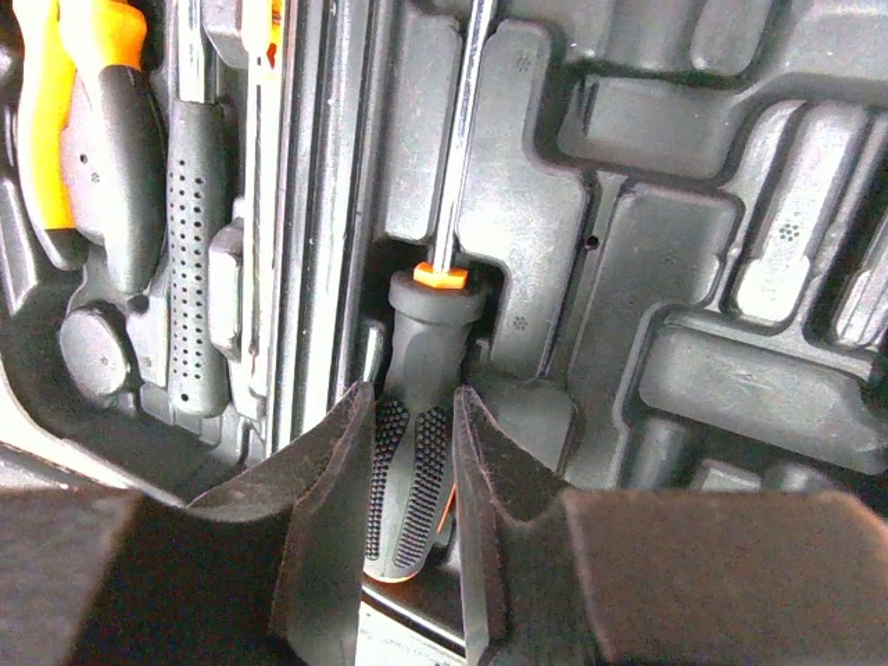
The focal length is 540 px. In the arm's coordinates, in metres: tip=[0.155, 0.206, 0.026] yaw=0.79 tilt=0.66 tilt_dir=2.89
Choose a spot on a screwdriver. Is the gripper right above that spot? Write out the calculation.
Screwdriver: pixel (415, 333)
Going straight down, the gripper lands at: (416, 400)
Offset right in the picture ≈ 0.006 m
Offset up in the picture ≈ 0.024 m
Picture right, in the arm's axes = (cos(yaw), sin(yaw)) = (cos(0.79), sin(0.79)) = (0.704, 0.710)
Picture up, in the arm's axes = (-sin(yaw), cos(yaw)) = (-0.710, 0.704)
Move = offset right · picture right + offset up · picture up = 0.006 · (0.704, 0.710) + 0.024 · (-0.710, 0.704) = (-0.013, 0.021) m
Target = tip + move = (0.155, 0.206) + (-0.013, 0.021) = (0.142, 0.227) m
Distance to move = √((-0.013)² + 0.021²) = 0.025 m
Lined up (within 0.02 m)? 0.025 ≥ 0.02, so no
